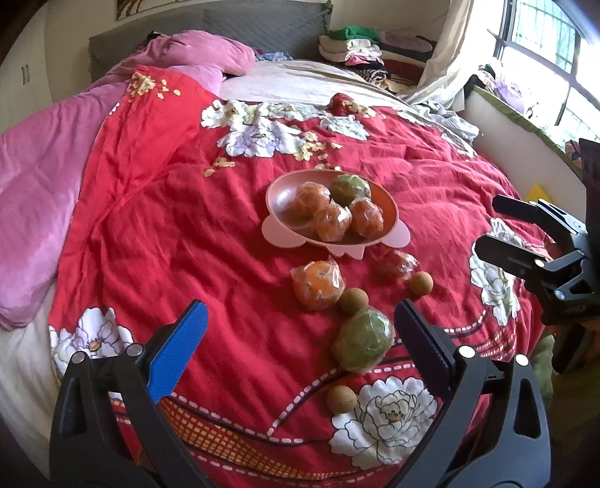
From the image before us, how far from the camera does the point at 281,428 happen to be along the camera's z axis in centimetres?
12.4

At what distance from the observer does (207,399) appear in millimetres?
128

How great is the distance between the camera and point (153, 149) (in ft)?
0.958

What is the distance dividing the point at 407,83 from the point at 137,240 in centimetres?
193.6

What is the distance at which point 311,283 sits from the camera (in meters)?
0.183

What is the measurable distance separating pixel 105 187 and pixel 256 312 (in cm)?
26.8

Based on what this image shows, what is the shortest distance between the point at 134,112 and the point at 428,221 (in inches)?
18.39

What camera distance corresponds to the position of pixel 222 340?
160 millimetres

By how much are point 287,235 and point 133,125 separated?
0.298 m

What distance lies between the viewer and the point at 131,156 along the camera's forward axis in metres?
0.254

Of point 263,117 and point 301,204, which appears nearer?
point 301,204

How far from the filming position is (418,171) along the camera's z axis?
336 mm

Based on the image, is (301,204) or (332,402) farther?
(301,204)

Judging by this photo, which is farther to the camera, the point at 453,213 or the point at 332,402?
the point at 453,213

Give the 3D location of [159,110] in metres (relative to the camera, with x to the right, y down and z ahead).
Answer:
(-0.237, -0.218, 0.293)

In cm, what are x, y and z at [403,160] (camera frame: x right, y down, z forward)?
(19.1, -14.7, 37.7)

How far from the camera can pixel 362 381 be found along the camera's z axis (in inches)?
6.16

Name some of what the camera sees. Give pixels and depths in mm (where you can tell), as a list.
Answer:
- window ledge [525, 124]
- pink bowl [279, 193]: 270 mm
- small wrapped red fruit [398, 262]: 213 mm
- wrapped green fruit [363, 342]: 156 mm
